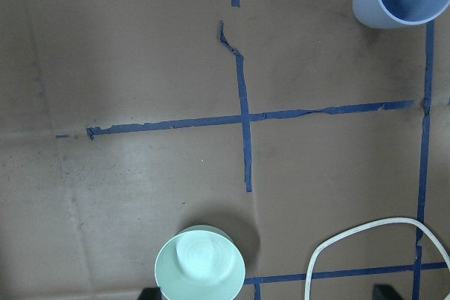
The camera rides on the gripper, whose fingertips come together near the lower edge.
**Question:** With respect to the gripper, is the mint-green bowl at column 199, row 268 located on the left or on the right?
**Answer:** left

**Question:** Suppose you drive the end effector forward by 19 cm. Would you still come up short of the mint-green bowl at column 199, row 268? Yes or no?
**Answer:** yes

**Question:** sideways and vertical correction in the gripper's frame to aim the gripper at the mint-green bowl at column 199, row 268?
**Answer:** 7.1 cm left, 11.6 cm down

